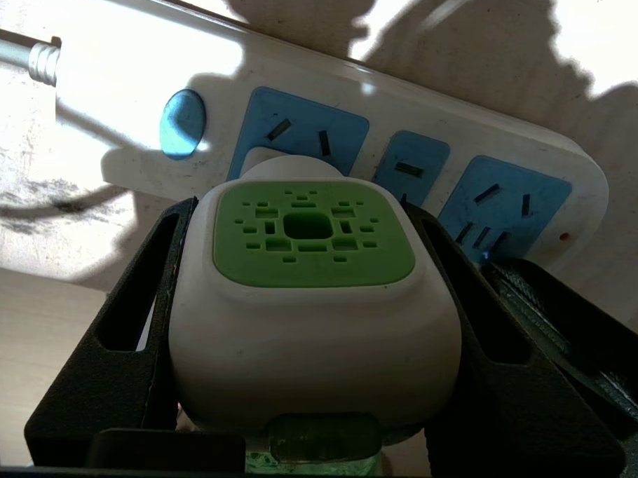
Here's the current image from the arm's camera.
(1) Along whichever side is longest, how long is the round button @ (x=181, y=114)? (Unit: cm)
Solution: 2.1
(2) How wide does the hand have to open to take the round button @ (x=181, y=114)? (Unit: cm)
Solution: 1.3
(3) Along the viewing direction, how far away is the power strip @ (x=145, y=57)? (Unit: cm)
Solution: 12.5
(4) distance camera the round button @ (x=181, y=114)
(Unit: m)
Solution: 0.132
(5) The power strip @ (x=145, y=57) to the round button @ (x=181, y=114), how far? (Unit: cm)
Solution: 1.8
